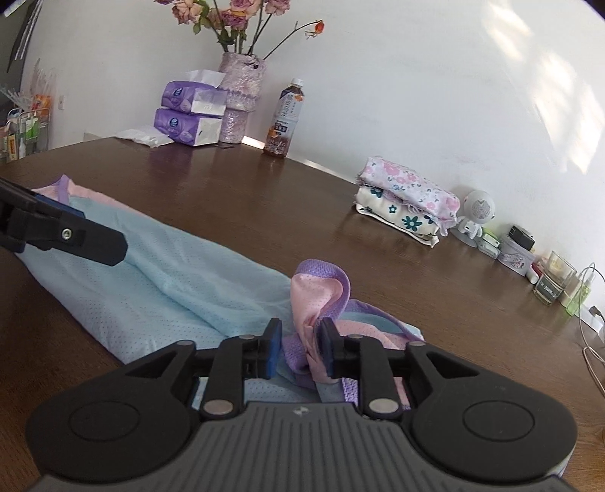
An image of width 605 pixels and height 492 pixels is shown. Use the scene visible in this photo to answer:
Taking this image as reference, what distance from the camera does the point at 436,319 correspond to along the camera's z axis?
278 millimetres

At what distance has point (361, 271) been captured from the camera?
0.315 metres

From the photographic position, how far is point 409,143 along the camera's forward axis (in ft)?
2.066

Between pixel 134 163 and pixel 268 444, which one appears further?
pixel 134 163

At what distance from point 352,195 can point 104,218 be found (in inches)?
18.69

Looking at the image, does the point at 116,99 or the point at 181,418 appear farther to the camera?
the point at 116,99

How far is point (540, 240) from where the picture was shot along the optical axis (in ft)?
1.920

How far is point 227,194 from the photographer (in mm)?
389

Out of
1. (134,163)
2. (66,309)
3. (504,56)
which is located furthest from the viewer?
(504,56)

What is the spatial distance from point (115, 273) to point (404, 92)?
0.697 m

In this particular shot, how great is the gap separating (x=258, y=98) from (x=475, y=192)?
60.8 centimetres

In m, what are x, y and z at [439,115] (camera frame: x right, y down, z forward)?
(0.339, -0.346, 0.575)

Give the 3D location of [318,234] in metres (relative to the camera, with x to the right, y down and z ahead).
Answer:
(0.020, -0.027, 0.363)

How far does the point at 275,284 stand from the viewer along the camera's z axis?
0.745ft

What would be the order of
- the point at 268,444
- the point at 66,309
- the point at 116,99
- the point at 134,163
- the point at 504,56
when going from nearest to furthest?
1. the point at 268,444
2. the point at 66,309
3. the point at 134,163
4. the point at 504,56
5. the point at 116,99

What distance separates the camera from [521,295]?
0.442 metres

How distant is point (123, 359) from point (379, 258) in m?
0.311

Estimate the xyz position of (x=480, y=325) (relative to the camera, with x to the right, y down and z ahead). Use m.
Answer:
(0.222, 0.086, 0.296)

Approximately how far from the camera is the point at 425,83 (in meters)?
0.551

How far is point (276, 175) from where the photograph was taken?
53.7 centimetres

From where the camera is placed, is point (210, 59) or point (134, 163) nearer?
point (134, 163)

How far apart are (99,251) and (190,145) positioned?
1.743 feet

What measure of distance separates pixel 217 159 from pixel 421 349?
54.0 centimetres
